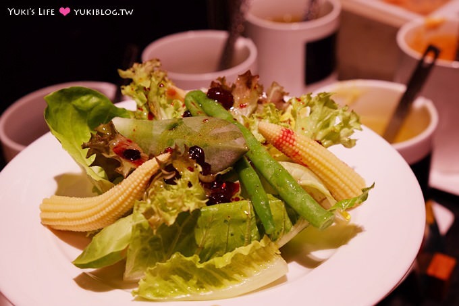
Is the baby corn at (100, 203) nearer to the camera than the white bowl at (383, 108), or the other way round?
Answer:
Pretty sure it's the baby corn.
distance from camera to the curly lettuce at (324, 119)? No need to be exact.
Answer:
Maybe 432 millimeters.
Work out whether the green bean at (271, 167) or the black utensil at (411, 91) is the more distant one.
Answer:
The black utensil lies farther out.
